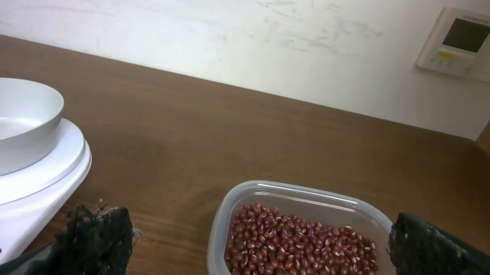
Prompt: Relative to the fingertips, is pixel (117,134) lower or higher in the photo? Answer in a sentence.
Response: Pixel (117,134) is higher in the photo.

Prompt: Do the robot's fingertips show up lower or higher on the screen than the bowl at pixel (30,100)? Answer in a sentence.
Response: The robot's fingertips are lower in the frame.

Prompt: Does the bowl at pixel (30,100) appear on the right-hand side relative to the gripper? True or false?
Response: false

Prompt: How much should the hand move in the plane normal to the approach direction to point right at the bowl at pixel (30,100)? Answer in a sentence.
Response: To line the gripper up with the bowl at pixel (30,100) in its own frame, it should move 10.1 in left and 1.1 in down.

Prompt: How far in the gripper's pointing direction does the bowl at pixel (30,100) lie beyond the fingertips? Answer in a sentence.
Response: Along the tool axis, the bowl at pixel (30,100) sits beyond the tool tip by 7.9 in.

